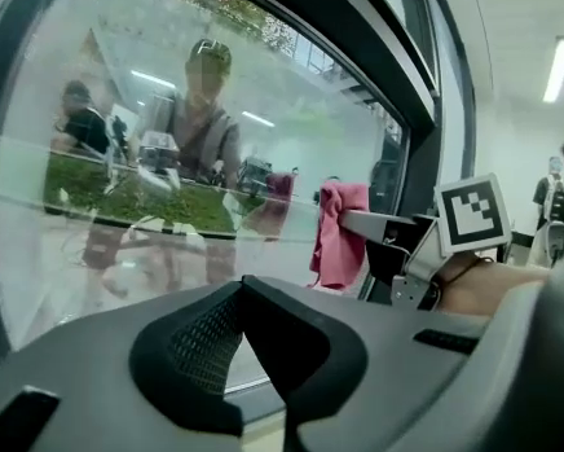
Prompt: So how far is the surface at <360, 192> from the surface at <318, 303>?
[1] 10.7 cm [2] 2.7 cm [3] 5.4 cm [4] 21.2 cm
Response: [4]

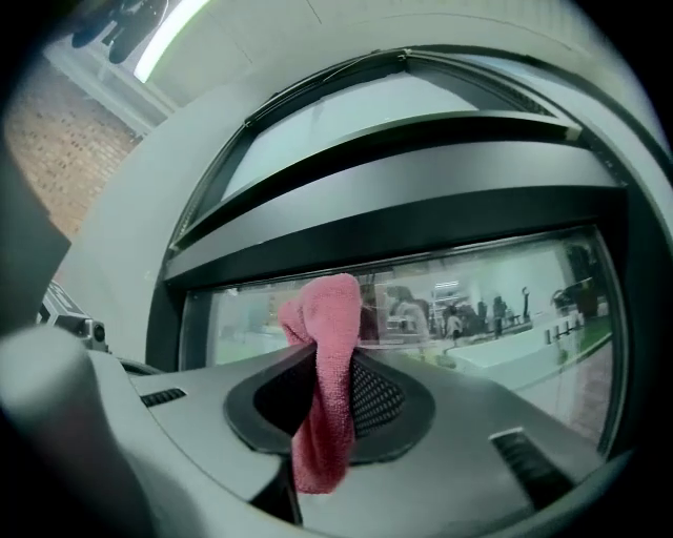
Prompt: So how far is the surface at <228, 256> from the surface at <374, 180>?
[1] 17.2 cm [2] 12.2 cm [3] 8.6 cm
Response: [1]

